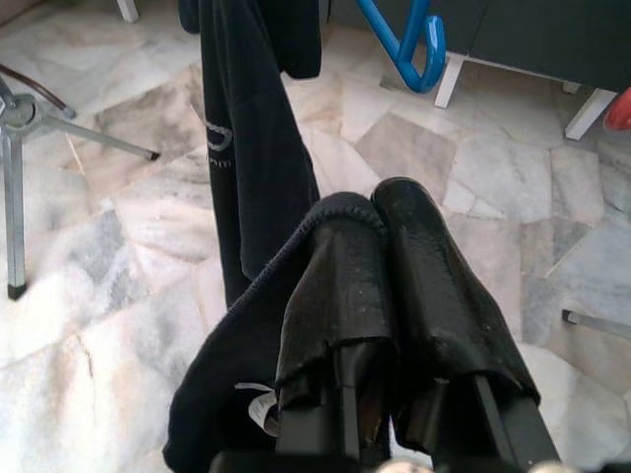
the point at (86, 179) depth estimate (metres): 1.018
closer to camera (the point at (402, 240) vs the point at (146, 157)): point at (402, 240)
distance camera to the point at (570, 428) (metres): 0.770
